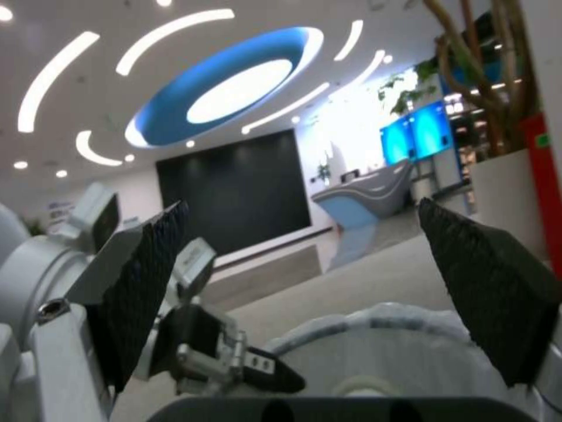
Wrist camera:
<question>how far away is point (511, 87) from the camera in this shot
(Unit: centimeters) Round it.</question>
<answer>129cm.</answer>
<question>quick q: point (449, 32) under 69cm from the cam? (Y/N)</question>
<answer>N.</answer>
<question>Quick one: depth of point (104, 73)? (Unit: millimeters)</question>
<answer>3938mm.</answer>
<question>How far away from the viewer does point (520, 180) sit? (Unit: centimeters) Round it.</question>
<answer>118cm.</answer>
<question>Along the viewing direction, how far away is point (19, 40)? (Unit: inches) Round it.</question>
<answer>125in.</answer>
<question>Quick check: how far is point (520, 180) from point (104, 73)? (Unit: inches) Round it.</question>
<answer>182in.</answer>
